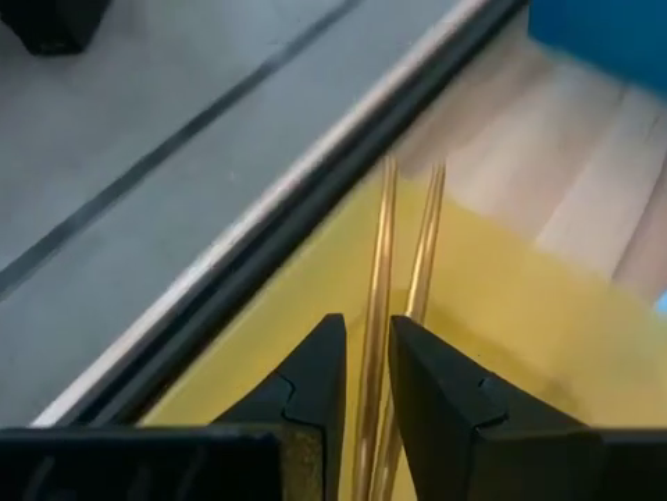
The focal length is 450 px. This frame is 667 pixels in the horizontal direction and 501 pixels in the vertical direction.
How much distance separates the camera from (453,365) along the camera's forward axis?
7.7 centimetres

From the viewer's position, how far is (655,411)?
0.597 feet

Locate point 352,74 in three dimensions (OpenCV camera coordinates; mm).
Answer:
(67, -637, 1635)

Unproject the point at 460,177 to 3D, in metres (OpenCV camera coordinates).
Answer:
(0.072, -0.041, 0.256)

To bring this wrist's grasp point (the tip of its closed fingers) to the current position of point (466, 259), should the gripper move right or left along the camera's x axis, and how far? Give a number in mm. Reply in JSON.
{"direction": "right", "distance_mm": 58}

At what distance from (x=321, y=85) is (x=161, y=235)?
0.776 meters

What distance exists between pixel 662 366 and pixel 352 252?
14.5cm

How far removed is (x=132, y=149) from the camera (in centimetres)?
155.0

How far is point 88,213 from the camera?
1.415 metres

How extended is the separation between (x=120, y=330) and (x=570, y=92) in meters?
1.192

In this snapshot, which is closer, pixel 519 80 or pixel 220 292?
pixel 220 292

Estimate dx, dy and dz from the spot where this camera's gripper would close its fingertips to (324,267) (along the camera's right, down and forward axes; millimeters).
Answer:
(-13, -11, 120)

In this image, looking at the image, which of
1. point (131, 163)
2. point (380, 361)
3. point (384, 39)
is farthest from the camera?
point (384, 39)

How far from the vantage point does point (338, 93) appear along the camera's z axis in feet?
5.206

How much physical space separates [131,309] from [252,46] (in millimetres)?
1159

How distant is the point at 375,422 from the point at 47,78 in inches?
86.15

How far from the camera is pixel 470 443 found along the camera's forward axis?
0.061 meters

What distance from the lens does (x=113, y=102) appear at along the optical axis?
1697 mm

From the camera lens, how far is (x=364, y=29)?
1.773 meters

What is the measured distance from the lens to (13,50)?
196.0cm

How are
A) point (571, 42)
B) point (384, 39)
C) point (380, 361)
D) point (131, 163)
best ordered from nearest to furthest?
point (380, 361)
point (571, 42)
point (131, 163)
point (384, 39)

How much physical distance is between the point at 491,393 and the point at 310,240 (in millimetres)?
179

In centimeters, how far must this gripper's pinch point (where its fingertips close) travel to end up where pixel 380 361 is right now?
6.0

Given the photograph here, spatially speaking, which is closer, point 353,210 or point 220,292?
point 220,292

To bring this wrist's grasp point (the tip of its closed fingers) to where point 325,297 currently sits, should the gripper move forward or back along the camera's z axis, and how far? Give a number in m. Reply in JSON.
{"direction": "forward", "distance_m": 0.111}

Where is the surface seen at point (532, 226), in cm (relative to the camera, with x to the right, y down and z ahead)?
(10.3, -1.3, 23.4)
